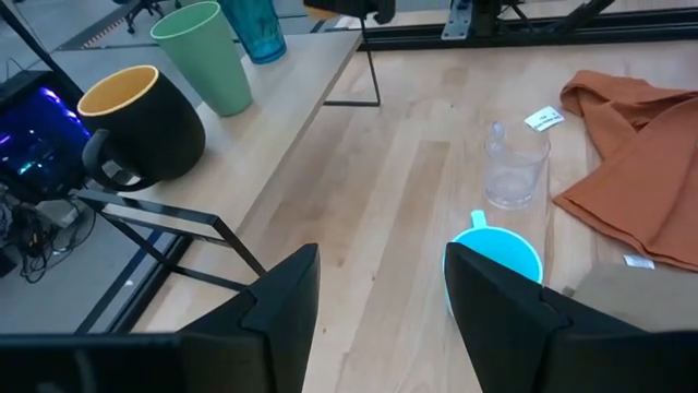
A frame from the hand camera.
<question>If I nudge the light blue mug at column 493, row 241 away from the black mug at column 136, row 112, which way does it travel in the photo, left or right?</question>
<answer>right</answer>
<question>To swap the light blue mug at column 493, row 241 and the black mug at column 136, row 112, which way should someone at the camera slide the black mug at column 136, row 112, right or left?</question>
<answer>right</answer>
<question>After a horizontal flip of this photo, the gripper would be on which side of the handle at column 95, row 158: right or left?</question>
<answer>left</answer>
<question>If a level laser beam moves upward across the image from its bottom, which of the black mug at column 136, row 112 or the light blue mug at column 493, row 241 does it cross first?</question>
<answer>the light blue mug</answer>
